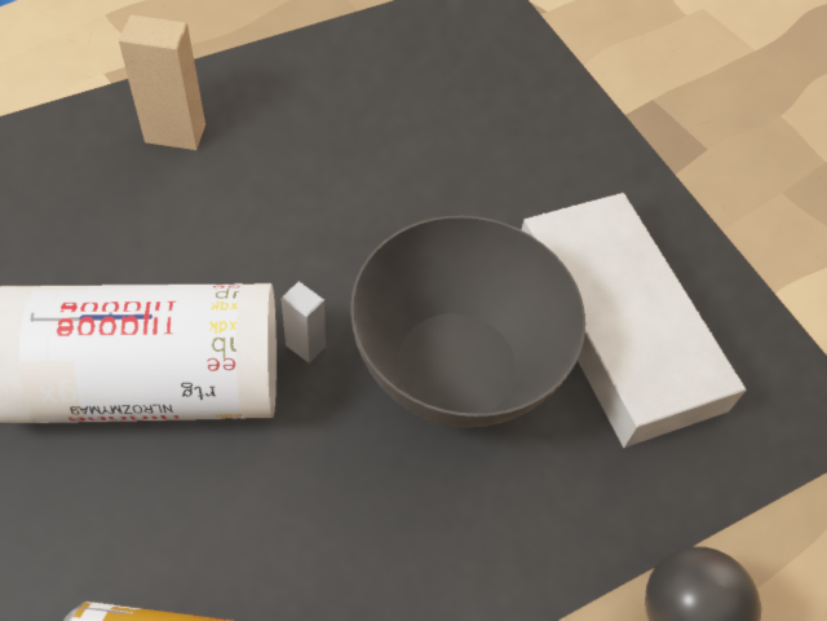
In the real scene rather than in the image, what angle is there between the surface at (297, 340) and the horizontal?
About 90 deg.

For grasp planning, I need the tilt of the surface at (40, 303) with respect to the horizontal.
About 16 deg.

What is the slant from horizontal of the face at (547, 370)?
About 63 deg.

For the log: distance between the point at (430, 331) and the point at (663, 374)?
About 13.2 cm.

